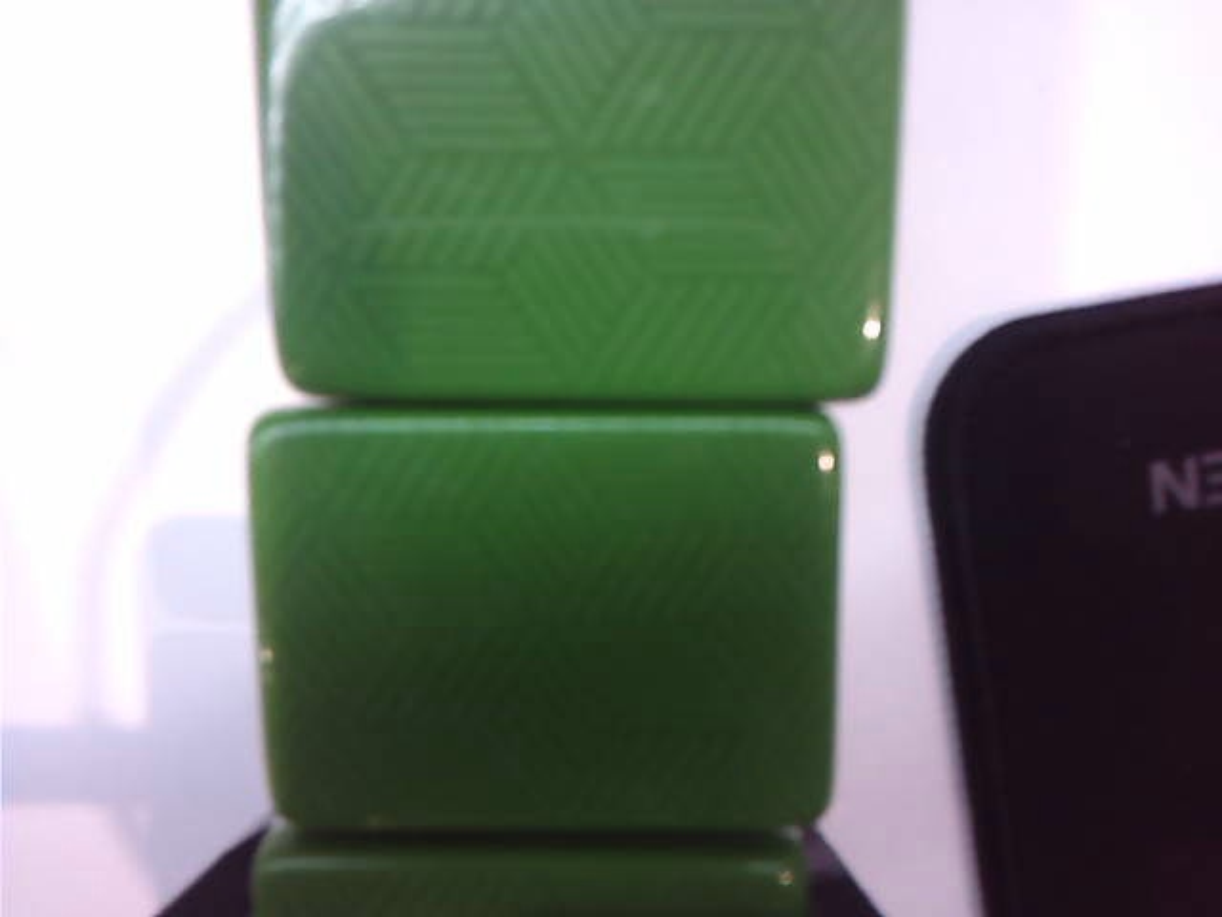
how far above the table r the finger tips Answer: The drop is 1.8 cm.
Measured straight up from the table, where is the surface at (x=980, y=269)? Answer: Its height is 0.0 cm.
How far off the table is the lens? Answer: The camera is at 10.6 cm.
